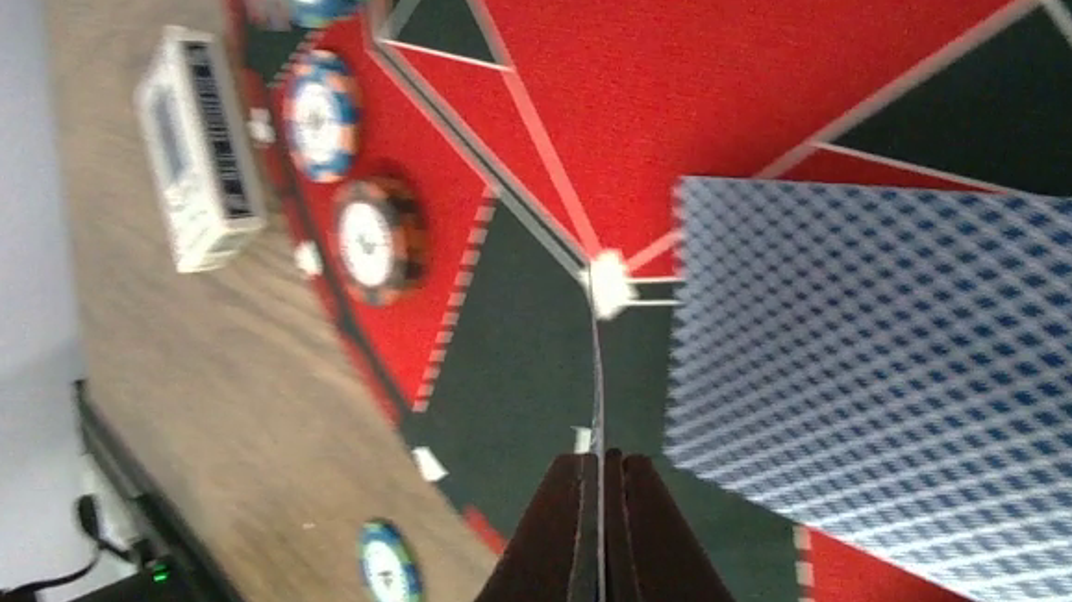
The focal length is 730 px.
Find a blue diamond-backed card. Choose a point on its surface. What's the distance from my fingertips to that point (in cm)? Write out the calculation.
Where the fingertips would meet: pixel (600, 496), depth ≈ 9.5 cm
Blue diamond-backed card: pixel (932, 375), depth ≈ 11.8 cm
Ahead = object depth - fingertip depth = 11.8 - 9.5 = 2.3 cm
Right of the fingertips ≈ 5.5 cm
Down from the fingertips ≈ -1.1 cm
Total distance = √(ahead² + right² + down²) = √(2.3² + 5.5² + (-1.1)²) = 6.1 cm
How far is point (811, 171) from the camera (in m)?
0.129
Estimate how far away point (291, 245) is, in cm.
28.9
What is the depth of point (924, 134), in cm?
11.5
